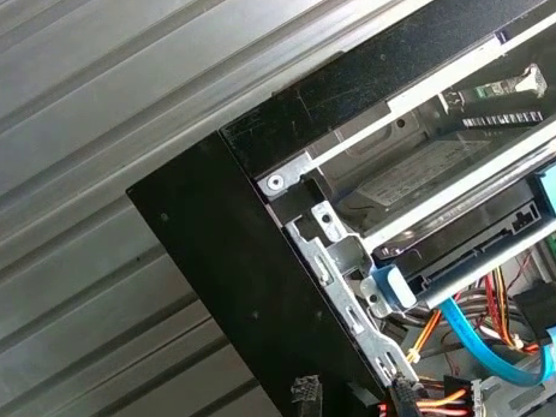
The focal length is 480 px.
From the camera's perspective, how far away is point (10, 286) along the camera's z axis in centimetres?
33.9

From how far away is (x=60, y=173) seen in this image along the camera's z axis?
33.0 cm

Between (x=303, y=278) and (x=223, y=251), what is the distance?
28 mm

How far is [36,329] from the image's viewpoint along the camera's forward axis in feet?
1.130

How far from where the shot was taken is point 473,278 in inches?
7.52

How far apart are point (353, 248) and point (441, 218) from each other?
37mm

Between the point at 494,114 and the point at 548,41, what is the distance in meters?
0.080

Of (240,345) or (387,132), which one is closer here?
(240,345)

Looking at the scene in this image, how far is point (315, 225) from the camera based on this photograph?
0.177 meters

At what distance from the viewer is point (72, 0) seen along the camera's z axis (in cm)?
31.5

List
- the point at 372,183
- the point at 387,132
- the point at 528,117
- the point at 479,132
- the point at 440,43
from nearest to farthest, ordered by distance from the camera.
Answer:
the point at 440,43, the point at 528,117, the point at 479,132, the point at 372,183, the point at 387,132

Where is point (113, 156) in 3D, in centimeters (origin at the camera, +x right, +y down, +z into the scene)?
(-11.0, -3.5, 33.1)

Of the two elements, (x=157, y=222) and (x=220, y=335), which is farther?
(x=220, y=335)

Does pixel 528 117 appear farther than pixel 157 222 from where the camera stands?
Yes

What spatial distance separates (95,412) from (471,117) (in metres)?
0.338

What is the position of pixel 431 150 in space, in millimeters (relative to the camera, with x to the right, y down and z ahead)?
(97, -36, 292)

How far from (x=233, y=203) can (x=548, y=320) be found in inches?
4.03

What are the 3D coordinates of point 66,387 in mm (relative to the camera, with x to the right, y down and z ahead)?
(-152, 130, 352)

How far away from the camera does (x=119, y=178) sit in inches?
13.10

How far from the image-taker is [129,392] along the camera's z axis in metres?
0.355

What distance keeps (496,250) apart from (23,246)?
11.87 inches

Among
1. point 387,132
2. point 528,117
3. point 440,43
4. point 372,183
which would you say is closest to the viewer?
point 440,43

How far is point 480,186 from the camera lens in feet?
0.607
